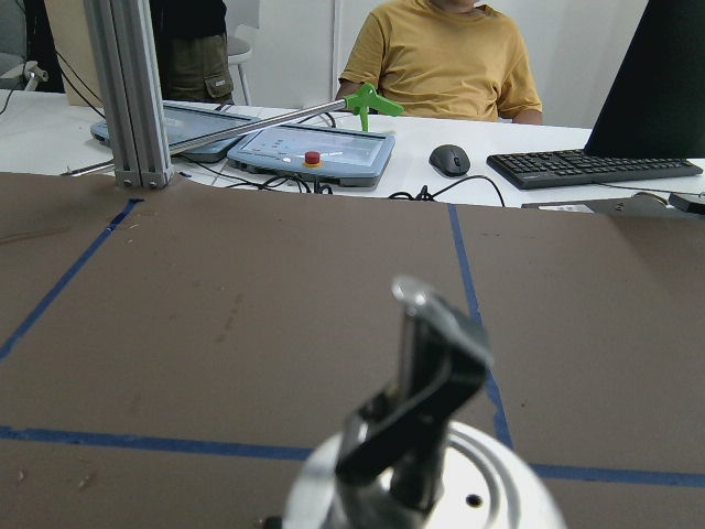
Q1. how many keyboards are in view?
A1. just one

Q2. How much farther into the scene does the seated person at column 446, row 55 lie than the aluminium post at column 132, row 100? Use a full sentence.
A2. Subtracting the depth of the aluminium post at column 132, row 100 from that of the seated person at column 446, row 55 gives 0.846 metres.

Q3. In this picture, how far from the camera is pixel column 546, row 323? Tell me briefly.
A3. Pixel column 546, row 323 sits 0.482 metres from the camera.

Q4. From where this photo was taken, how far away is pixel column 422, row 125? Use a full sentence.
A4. Judging by eye, pixel column 422, row 125 is 1.255 metres from the camera.

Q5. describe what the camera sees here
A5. A brown work surface marked with blue tape has a blurry metal gripper part in the foreground, with a white desk behind it holding teach-pendant-like panels, a mouse, a keyboard and a monitor, and people beyond.

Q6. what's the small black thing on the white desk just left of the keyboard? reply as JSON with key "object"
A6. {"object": "computer mouse"}

